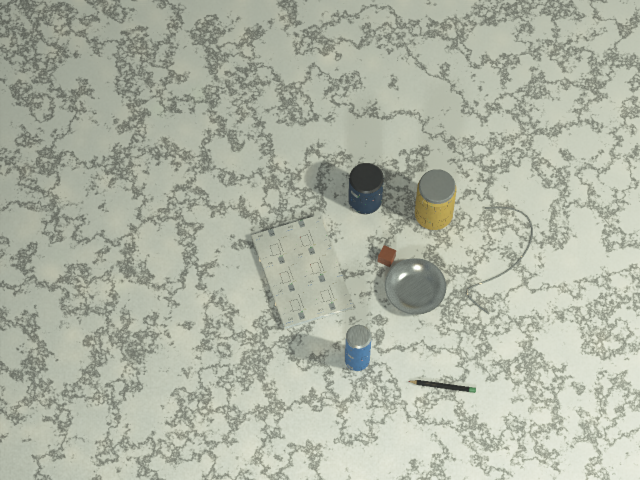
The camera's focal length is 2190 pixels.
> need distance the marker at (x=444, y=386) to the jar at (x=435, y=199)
0.40m.
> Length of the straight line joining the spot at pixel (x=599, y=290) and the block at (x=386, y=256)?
0.46m.
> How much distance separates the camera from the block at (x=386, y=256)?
4.71m.
